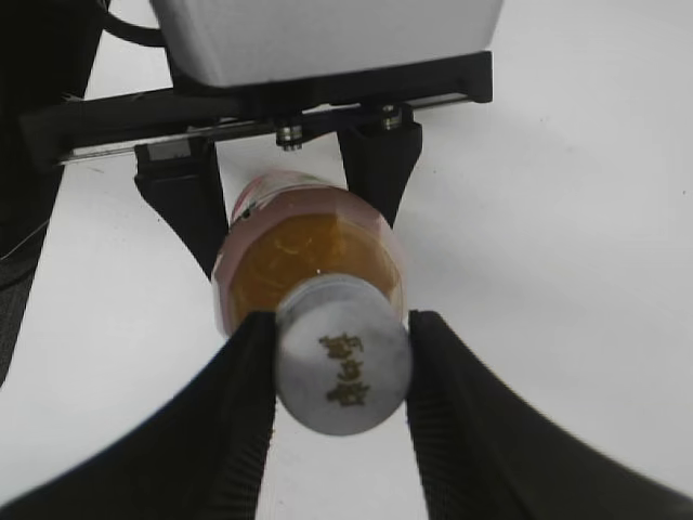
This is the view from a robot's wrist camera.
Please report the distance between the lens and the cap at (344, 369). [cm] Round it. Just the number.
10
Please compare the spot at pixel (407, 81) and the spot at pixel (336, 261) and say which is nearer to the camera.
spot at pixel (336, 261)
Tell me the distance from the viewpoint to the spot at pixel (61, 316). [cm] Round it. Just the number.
31
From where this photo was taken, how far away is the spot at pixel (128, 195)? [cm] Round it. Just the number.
30
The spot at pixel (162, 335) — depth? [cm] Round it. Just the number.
32
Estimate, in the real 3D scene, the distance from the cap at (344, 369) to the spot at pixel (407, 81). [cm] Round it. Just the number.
11
